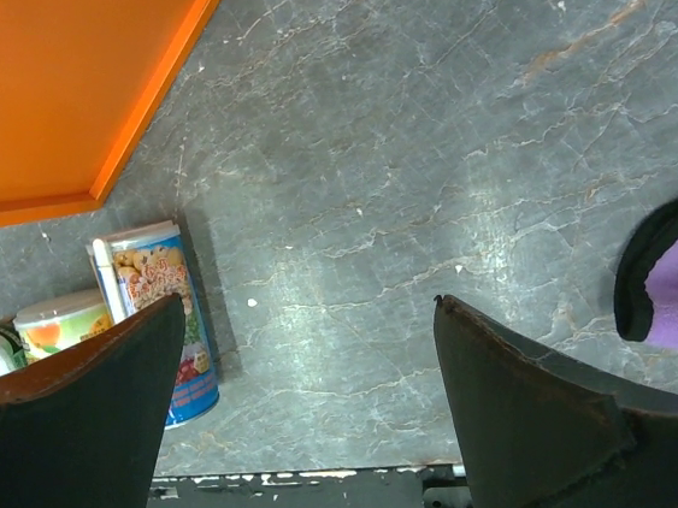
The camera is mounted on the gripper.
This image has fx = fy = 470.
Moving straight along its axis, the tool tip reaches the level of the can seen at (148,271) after 11.4cm.
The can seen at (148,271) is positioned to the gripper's left.
